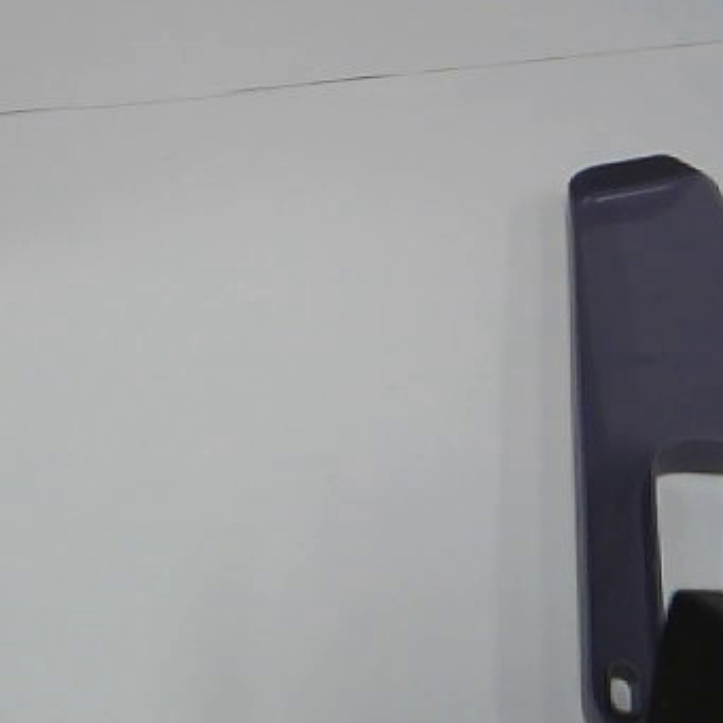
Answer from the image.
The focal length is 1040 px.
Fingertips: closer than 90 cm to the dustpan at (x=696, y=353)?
Yes

